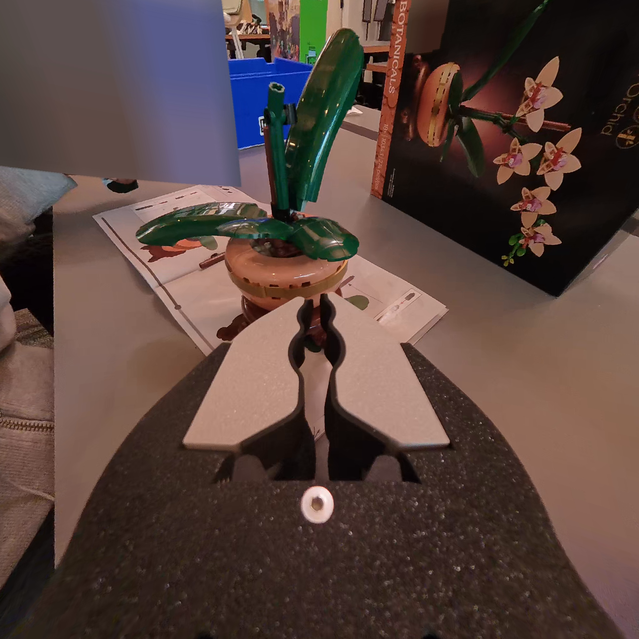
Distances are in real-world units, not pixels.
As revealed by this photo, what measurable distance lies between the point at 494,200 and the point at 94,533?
0.323 metres

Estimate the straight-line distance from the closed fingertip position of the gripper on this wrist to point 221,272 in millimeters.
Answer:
158

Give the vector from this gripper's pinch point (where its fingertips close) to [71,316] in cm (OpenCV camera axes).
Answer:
(-20.8, 0.8, 8.3)

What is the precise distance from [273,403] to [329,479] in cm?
9.9

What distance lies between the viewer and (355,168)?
45.5 cm

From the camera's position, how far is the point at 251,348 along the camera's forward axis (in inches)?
3.59

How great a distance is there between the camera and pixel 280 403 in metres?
0.073

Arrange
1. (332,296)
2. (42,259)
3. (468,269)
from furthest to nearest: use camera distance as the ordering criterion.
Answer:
(42,259) > (468,269) > (332,296)

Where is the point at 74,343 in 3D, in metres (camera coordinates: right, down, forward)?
(-0.190, 0.018, 0.208)

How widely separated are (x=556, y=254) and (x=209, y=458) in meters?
0.293

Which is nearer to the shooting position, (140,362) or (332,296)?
(332,296)

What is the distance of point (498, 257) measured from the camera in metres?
0.269

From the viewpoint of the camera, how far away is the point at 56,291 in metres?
0.247

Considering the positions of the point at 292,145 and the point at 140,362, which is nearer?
the point at 292,145

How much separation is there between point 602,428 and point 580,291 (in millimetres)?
142

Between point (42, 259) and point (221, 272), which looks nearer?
point (221, 272)

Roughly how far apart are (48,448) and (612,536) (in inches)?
14.03

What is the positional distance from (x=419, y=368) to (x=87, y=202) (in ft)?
1.583

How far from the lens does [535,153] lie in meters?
0.210

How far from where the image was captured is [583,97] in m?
0.177

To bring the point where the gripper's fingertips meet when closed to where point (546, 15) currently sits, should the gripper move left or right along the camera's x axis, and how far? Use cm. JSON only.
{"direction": "right", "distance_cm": 15.1}

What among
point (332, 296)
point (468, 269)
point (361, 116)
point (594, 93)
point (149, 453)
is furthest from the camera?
point (361, 116)

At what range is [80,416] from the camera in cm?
16.9

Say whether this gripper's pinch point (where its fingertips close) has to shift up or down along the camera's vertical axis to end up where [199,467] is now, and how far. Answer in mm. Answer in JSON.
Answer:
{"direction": "down", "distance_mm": 43}

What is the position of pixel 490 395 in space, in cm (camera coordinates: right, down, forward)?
(11.4, 5.1, 17.9)

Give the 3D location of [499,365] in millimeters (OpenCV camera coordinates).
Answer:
(130, 33, 194)

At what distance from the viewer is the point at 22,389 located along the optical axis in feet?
0.673
